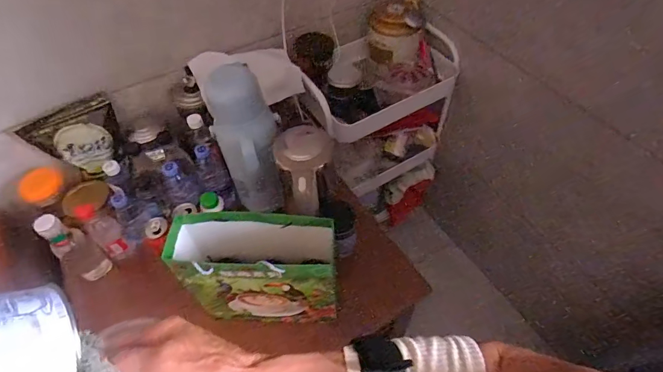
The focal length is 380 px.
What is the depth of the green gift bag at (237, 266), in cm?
70.2
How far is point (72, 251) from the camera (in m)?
0.780
